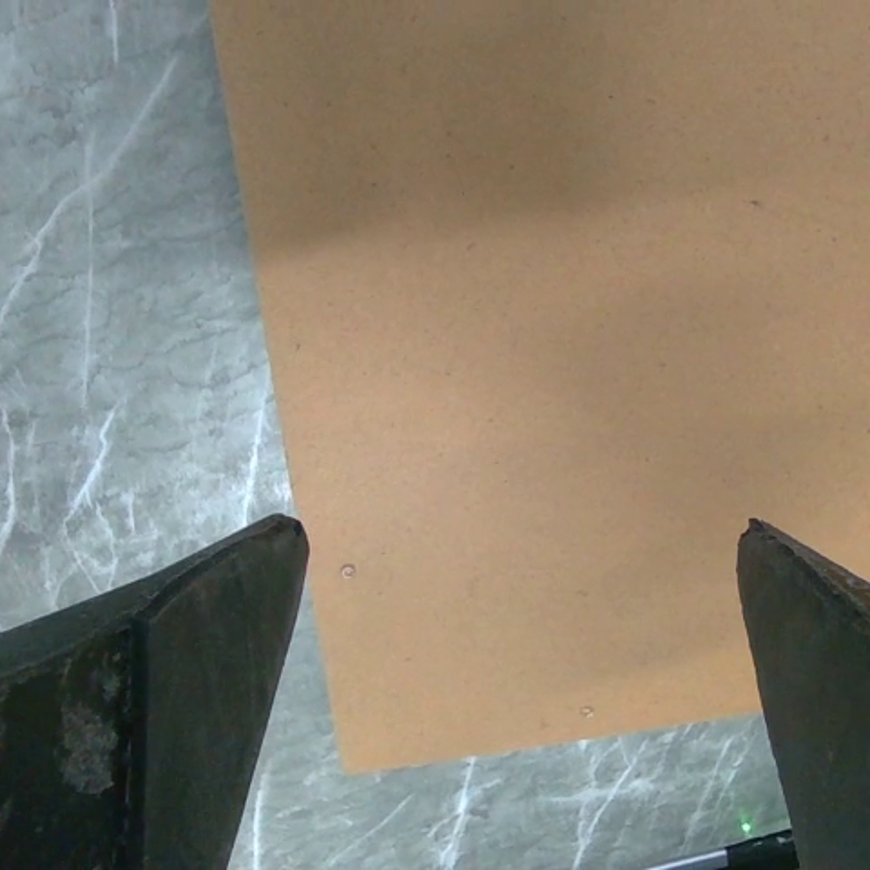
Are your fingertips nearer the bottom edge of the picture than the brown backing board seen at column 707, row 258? Yes.
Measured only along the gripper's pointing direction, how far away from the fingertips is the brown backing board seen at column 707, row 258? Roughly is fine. That'd be 0.12 m.
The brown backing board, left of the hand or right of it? Looks like right.
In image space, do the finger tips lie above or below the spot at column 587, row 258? The finger tips appear below the spot at column 587, row 258 in the shot.
